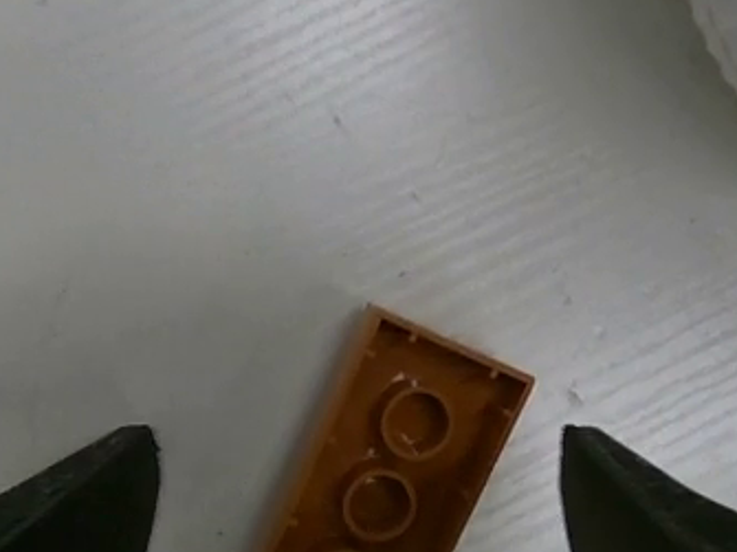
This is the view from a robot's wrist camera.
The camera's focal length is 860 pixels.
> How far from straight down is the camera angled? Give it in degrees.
12°
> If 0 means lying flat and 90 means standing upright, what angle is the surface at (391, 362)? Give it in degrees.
1°
